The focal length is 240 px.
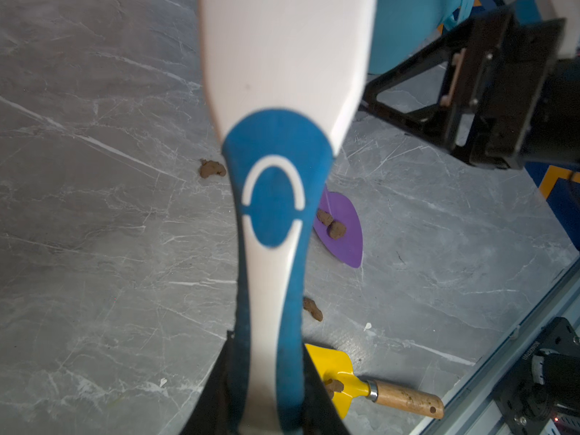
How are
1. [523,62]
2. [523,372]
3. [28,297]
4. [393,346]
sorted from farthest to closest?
1. [523,372]
2. [393,346]
3. [28,297]
4. [523,62]

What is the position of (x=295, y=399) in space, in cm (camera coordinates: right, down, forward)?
(0.1, 4.5, 6.5)

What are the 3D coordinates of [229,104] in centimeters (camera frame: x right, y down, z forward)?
(-1.3, -2.2, 5.0)

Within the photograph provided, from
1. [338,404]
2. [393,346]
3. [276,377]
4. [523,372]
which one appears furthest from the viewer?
[523,372]

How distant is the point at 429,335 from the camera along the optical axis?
361 mm

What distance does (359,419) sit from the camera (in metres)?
0.299

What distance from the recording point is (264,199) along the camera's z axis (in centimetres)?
5.4

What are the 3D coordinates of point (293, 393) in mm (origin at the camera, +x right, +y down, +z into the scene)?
(0, 43, 64)

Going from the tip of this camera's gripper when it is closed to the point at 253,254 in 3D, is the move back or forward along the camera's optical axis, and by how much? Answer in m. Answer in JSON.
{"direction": "back", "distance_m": 0.039}

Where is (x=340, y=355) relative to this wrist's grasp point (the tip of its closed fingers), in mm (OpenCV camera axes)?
(67, 103, 200)

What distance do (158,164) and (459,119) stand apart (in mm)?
293

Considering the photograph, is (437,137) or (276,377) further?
(437,137)

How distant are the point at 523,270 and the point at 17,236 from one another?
28.13 inches

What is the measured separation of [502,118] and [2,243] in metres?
0.416

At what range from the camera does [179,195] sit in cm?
28.6

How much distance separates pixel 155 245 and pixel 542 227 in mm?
665

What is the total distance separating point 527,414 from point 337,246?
0.338m

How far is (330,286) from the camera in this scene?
1.071ft

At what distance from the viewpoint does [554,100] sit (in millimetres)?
146

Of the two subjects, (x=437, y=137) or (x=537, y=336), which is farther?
(x=537, y=336)

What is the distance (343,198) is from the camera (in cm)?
36.2

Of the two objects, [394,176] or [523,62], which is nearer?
[523,62]

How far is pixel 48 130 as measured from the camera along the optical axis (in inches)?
9.88

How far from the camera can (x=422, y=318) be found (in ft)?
1.194

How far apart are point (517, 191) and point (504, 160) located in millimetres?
464

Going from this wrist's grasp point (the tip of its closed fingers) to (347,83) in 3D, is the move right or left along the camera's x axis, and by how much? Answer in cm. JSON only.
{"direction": "right", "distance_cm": 2.1}

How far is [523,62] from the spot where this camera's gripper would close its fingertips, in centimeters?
18.6
